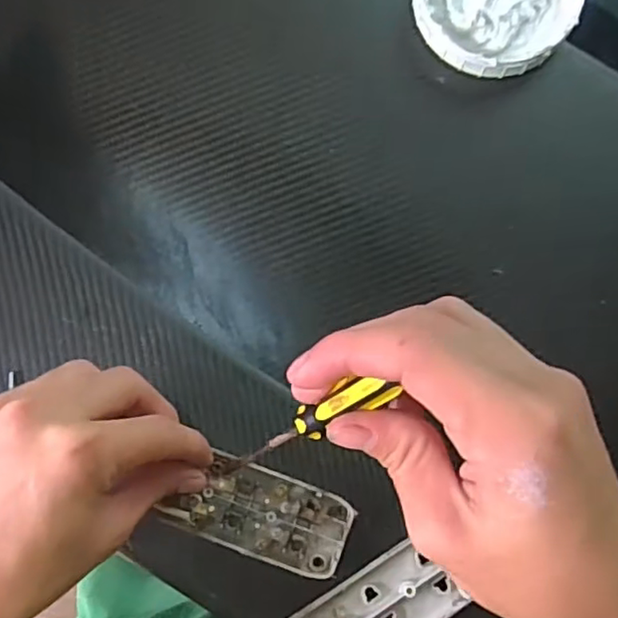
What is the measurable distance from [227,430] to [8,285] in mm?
142

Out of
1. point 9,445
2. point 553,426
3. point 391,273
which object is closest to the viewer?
point 553,426

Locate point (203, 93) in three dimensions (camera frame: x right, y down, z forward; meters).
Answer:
(-0.066, -0.128, 0.414)

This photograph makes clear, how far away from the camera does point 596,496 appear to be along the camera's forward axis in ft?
0.645

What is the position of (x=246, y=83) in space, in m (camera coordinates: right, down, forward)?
(-0.040, -0.135, 0.419)

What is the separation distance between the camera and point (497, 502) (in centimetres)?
19.2

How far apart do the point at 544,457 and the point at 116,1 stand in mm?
377

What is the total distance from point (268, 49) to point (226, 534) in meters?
0.297

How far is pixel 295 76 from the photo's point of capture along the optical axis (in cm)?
42.2

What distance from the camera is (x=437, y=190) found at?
15.87 inches

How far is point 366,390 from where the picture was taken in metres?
0.217

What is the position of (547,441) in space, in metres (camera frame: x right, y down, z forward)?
(0.068, 0.039, 0.183)

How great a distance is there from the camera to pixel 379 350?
198 millimetres

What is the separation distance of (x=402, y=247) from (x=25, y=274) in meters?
0.218

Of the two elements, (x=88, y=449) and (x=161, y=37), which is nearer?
(x=88, y=449)

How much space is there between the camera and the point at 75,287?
34.6 cm

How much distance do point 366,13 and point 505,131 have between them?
0.362 ft

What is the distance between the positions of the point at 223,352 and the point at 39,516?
0.145 meters

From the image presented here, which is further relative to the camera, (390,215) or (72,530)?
(390,215)

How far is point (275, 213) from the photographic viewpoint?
1.315ft

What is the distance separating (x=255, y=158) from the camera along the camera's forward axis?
0.408m

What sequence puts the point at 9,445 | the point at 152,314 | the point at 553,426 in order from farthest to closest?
the point at 152,314 → the point at 9,445 → the point at 553,426

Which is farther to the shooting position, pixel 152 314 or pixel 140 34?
pixel 140 34
